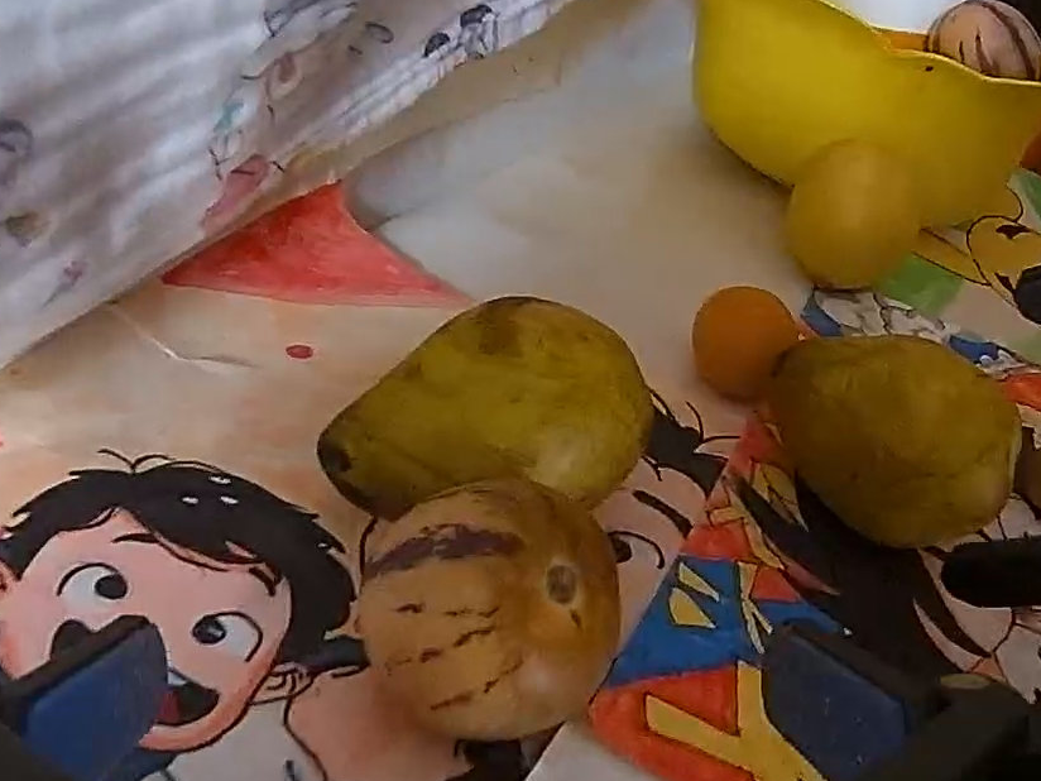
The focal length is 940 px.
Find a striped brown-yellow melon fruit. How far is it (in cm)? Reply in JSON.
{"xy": [488, 602], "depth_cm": 15.2}
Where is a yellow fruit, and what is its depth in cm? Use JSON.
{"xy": [852, 214], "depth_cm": 32.9}
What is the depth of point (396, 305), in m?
0.289
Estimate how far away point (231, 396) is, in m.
0.239
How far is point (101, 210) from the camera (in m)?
0.169
